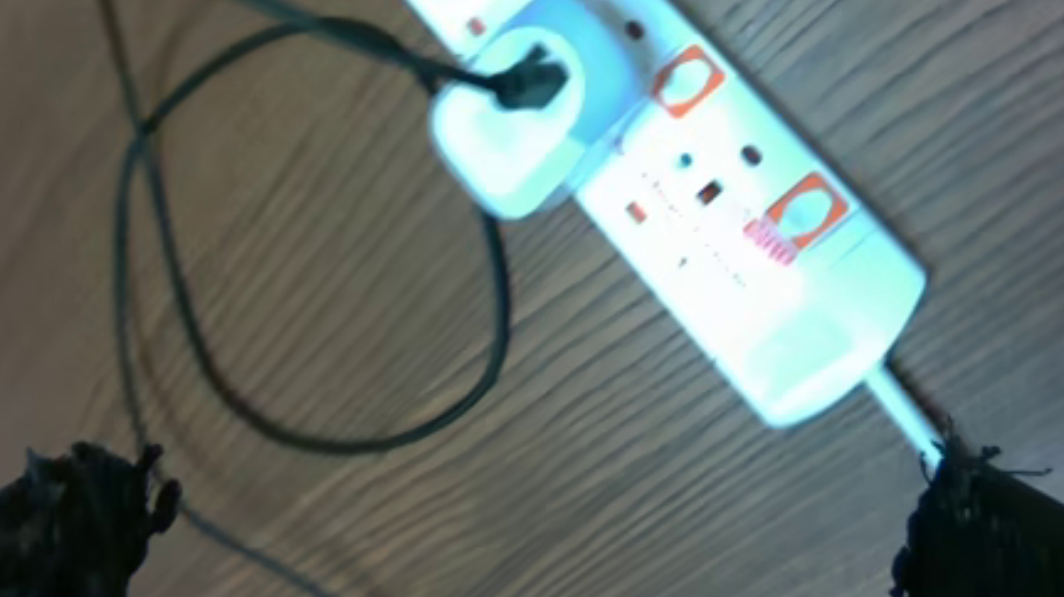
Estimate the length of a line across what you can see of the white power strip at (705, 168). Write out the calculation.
Real size: about 6.6 cm
Edge pixels: (617, 248), (772, 110)
Size in the image = sqrt((772 - 617)^2 + (248 - 110)^2) = 208 px
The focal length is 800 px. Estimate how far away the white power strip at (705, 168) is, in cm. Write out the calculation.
Distance = focal length * real size / size in the image = 800 * 6.6 / 208 = 25.4 cm
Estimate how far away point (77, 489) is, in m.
0.081
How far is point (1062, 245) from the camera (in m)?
0.234
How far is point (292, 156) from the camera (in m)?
0.358
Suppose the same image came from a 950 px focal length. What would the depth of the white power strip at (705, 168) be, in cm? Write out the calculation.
Distance = focal length * real size / size in the image = 950 * 6.6 / 208 = 30.1 cm
